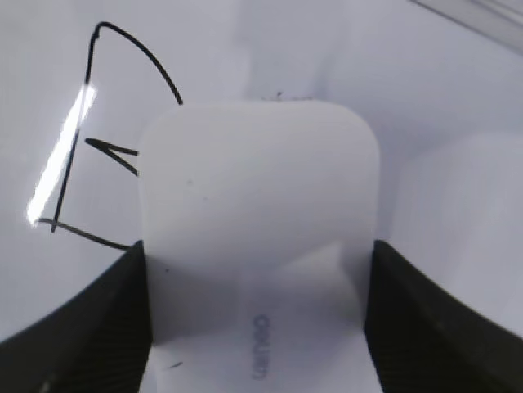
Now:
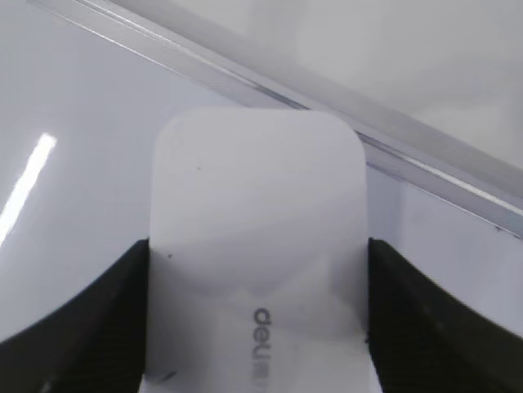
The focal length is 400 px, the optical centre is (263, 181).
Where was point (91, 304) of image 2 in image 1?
on the gripper
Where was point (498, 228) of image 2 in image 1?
out of view
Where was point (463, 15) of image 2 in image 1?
out of view
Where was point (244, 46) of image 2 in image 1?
out of view
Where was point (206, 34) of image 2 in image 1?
out of view
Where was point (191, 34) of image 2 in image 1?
out of view
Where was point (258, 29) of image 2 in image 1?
out of view
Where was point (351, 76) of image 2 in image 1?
out of view
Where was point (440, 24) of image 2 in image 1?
out of view
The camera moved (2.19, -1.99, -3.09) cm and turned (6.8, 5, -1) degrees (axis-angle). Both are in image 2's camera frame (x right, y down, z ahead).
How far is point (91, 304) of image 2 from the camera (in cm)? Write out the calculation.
In image 1: it moves with the camera, so can't triangulate
Depth ≈ 8.2 cm
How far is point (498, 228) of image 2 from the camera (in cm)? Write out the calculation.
In image 1: out of view, so can't triangulate
Depth ≈ 20.4 cm
